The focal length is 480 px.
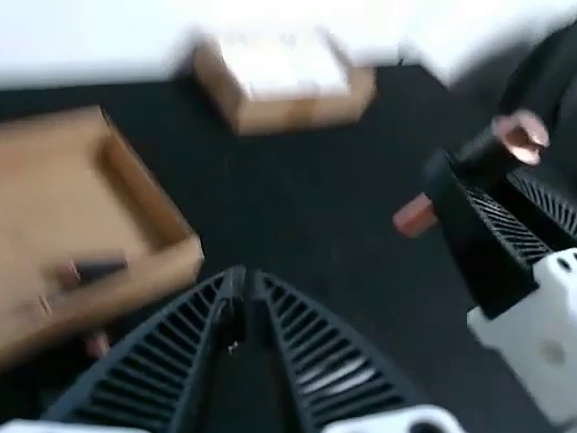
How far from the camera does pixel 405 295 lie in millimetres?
451

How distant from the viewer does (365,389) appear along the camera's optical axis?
0.285 ft

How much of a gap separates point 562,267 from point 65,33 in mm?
425

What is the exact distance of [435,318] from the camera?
0.445m

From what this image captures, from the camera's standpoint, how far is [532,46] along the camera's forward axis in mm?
998

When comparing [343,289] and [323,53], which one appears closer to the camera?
[343,289]

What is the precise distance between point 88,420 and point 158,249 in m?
0.316

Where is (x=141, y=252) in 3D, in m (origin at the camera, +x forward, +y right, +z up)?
(0.384, -0.116, -0.029)

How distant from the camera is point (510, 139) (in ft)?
0.565

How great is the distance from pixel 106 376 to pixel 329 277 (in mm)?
355

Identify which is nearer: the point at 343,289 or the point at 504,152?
the point at 504,152

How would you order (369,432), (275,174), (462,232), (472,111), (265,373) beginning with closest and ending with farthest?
1. (369,432)
2. (462,232)
3. (265,373)
4. (275,174)
5. (472,111)

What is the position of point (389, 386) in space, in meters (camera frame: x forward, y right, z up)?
(0.088, 0.018, -0.030)

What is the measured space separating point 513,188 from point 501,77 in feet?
3.091

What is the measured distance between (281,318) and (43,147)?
35.5 cm

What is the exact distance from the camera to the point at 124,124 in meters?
0.465

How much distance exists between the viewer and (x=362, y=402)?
0.275 feet

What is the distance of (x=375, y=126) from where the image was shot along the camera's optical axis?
62.1cm

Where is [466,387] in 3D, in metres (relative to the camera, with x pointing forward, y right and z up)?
(0.405, 0.147, -0.142)

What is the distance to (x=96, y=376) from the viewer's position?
8.8 centimetres

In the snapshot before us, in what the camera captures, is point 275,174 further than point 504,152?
Yes

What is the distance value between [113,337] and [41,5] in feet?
0.890

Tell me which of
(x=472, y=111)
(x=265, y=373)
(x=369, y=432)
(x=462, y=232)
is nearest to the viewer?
(x=369, y=432)
